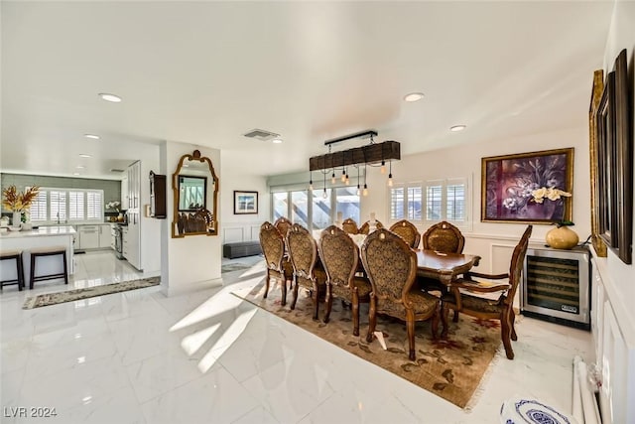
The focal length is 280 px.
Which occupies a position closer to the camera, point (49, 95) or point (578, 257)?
point (49, 95)

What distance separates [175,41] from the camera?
1633 mm

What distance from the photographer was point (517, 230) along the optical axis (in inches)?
155

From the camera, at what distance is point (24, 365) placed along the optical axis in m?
2.41

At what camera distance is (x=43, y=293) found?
443cm

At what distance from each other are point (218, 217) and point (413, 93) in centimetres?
363

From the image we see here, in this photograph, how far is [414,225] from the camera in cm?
477

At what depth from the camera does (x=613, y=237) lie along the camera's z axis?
4.01ft

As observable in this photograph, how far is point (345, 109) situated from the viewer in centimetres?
279

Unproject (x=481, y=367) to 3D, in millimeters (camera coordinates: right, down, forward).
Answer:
(1417, 1344, 2387)

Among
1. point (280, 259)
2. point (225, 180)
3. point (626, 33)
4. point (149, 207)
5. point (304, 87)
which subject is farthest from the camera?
point (225, 180)

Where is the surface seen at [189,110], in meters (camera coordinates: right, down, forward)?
(-1.31, -1.03, 2.83)

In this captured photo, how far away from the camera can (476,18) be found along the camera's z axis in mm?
1451

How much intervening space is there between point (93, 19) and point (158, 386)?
245 cm

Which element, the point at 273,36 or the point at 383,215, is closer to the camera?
the point at 273,36

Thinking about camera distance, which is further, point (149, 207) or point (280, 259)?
point (149, 207)

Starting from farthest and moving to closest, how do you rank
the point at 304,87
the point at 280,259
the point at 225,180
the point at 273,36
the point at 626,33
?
the point at 225,180 > the point at 280,259 > the point at 304,87 > the point at 273,36 > the point at 626,33

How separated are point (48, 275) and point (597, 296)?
25.4 feet

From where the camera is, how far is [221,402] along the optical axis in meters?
1.97

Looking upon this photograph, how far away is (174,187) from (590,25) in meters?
4.65

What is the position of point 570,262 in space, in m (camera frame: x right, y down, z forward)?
(2.88, 0.58, 3.16)

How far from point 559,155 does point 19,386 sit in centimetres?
598

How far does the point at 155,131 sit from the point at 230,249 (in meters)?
4.23
